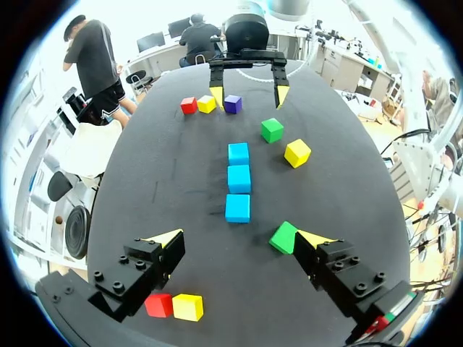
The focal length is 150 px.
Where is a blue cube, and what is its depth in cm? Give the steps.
Position in the image: (239, 204)
Opposite edges: (226, 208), (249, 208)
Size in the image = 249 − 226 = 23 px
Actual size ≈ 2.9 cm
Depth = focal length × actual size / size in the image = 150 × 2.9 / 23 = 18.9 cm
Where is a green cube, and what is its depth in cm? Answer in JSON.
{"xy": [272, 128], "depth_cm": 25.1}
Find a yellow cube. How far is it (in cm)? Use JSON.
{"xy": [298, 152], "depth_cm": 22.1}
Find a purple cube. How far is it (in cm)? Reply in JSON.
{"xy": [234, 103], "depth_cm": 29.8}
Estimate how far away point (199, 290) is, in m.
0.158
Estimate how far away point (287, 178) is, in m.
0.235
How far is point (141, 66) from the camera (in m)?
1.969
